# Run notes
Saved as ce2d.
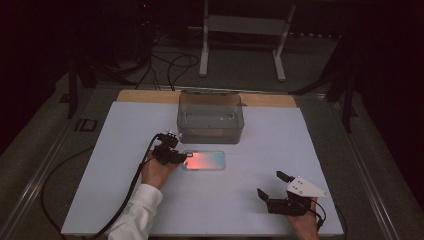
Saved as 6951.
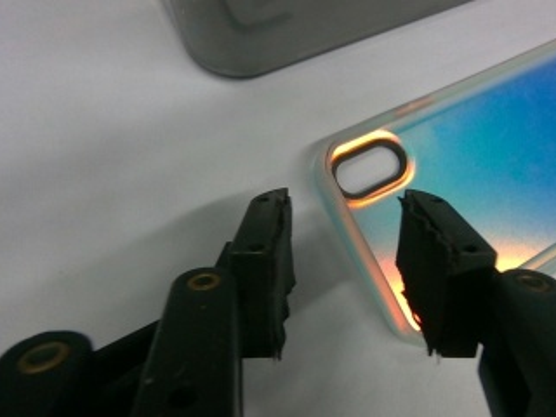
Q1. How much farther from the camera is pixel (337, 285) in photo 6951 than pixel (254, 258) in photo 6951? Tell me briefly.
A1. Approximately 0.049 m.

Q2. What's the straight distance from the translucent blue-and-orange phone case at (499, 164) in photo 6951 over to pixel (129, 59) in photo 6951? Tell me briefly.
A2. About 0.141 m apart.

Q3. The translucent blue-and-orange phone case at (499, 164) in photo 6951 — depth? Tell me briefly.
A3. 0.136 m from the camera.

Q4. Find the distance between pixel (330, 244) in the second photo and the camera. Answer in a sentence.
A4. That's 0.126 m.

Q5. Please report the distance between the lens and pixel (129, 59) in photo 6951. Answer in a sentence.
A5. I'd estimate 0.138 m.

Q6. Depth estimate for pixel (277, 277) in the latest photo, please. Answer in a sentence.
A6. I'd say 0.080 m.

